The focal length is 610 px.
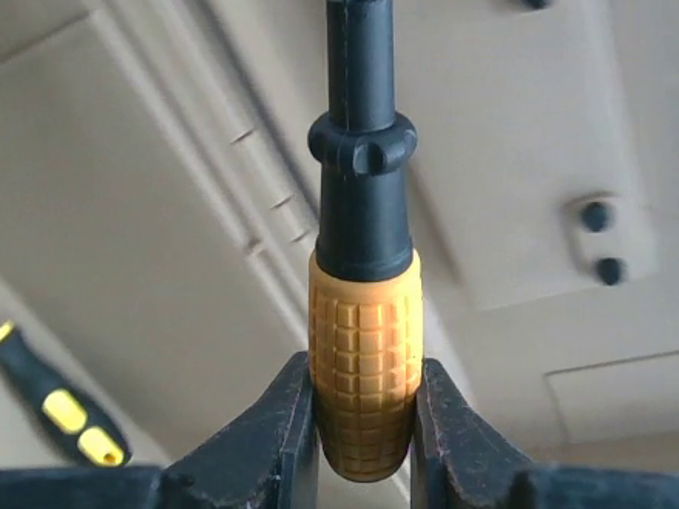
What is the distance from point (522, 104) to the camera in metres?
0.232

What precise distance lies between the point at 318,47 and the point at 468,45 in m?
0.059

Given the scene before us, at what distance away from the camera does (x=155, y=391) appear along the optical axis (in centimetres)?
33.8

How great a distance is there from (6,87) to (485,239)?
20.3cm

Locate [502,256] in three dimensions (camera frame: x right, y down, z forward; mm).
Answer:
(74, 1, 272)

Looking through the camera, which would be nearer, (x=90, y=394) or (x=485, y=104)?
(x=485, y=104)

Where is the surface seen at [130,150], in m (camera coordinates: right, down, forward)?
(-0.080, -0.040, 0.241)

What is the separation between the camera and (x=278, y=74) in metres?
0.246

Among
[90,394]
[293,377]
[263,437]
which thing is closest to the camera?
[263,437]

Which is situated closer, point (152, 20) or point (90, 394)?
point (152, 20)

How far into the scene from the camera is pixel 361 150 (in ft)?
0.283

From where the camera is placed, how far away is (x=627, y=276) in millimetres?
260

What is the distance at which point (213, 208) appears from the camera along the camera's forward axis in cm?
24.5

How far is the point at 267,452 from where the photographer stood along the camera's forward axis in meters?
0.085

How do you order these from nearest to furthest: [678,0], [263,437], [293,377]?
[263,437], [293,377], [678,0]

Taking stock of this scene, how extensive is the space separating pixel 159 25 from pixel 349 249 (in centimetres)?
16.0

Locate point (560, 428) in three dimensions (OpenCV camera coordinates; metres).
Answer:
(0.133, 0.104, 0.350)

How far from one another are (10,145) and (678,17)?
0.869ft

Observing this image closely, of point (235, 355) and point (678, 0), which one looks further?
point (235, 355)

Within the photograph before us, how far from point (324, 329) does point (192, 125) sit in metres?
0.150

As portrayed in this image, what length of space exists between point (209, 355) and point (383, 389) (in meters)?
0.210

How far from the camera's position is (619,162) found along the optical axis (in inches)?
9.33

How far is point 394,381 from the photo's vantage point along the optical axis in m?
0.108
